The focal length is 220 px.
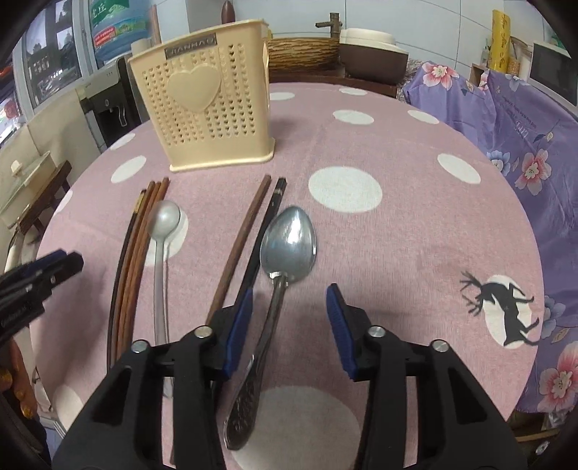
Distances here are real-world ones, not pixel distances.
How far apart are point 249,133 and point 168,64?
115mm

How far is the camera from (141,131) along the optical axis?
0.388 meters

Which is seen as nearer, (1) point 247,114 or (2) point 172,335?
(2) point 172,335

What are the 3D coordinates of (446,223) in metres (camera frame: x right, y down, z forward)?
(0.144, -0.009, 0.167)

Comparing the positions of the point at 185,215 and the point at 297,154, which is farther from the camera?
the point at 297,154

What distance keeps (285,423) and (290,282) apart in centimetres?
8.8

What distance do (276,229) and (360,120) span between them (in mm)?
276

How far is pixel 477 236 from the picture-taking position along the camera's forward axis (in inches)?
6.10

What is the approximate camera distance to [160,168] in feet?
0.834

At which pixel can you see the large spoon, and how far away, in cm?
(289, 246), 14.1 cm

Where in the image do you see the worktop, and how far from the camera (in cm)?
(397, 253), 15.1 cm

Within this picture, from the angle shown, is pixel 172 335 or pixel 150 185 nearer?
pixel 172 335

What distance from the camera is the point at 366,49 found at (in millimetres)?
462

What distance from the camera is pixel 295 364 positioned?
0.356 ft

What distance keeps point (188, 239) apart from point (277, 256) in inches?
3.24

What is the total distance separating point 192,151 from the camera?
224 mm

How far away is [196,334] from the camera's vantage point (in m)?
0.073

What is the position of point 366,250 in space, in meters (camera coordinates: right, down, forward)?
(0.056, 0.012, 0.156)

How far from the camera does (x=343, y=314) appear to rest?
9.0 centimetres
